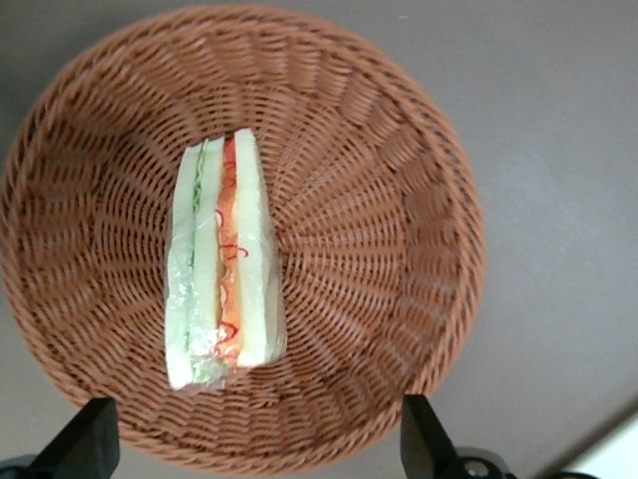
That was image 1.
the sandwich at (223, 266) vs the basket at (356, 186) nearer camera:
The sandwich
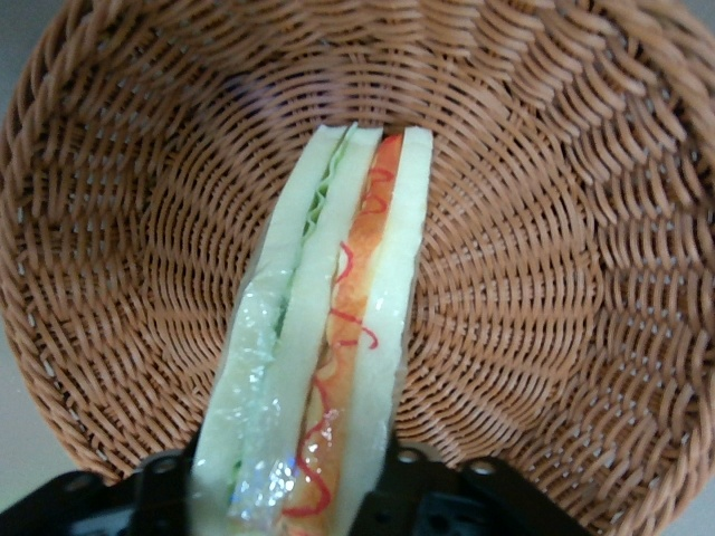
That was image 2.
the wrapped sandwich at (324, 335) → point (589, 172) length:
12.5 centimetres
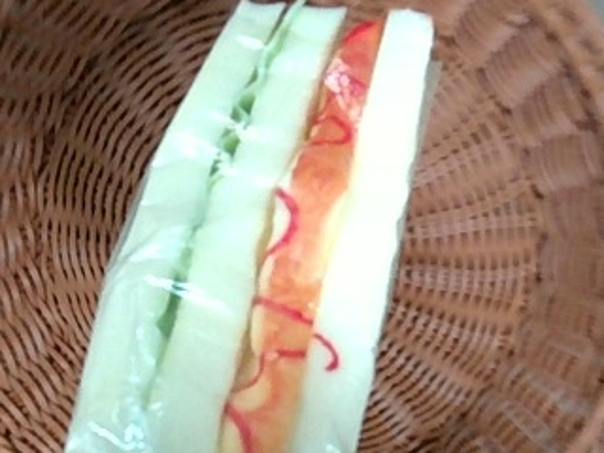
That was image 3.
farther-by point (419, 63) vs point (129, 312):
2.4 centimetres
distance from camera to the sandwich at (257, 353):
11.5 centimetres
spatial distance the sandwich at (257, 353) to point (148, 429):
2.0 centimetres
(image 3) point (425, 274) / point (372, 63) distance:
16.9 centimetres
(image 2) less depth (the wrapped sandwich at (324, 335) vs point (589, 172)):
The wrapped sandwich at (324, 335)
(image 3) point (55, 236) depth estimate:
32.4 centimetres
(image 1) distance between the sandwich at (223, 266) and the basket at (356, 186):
11.2 centimetres
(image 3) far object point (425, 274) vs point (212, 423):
Point (425, 274)
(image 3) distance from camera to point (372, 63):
14.2 centimetres
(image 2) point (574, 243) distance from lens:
18.0 centimetres
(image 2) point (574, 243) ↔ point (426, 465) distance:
12.1 centimetres
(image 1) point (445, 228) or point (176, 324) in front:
Point (176, 324)
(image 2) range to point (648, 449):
16.5 centimetres
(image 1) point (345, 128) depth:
31.5 centimetres
